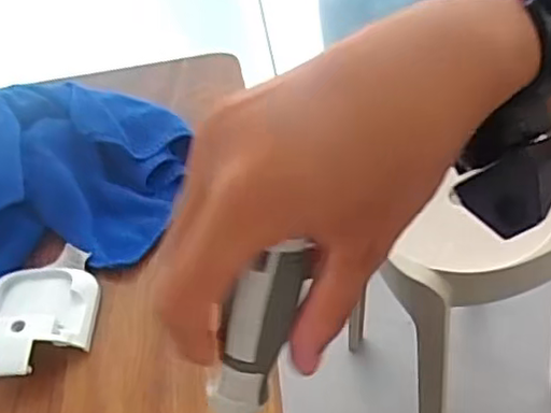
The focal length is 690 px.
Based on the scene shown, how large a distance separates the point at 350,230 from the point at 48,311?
0.281m

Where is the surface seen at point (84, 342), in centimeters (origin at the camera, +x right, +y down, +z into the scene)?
(-11.3, 8.4, 43.2)

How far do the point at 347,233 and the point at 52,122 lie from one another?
36.3 cm

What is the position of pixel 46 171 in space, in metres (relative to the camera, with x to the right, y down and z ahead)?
(-0.155, -0.022, 0.509)

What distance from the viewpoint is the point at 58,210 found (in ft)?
1.632

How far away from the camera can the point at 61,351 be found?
16.93 inches

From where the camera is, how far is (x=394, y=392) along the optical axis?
1076 millimetres

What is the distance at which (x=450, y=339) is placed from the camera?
108.1 centimetres

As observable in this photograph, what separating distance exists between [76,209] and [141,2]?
1.377 metres

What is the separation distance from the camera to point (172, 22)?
1838mm

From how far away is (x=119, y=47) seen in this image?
6.239 feet

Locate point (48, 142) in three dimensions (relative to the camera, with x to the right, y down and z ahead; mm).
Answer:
(-155, -43, 520)

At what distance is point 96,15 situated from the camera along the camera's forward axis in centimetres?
182.5

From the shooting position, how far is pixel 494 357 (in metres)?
1.094

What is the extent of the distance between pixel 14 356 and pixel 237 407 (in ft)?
0.700

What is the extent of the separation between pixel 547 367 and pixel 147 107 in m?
0.843

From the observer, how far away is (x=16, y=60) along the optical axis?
1.904 meters
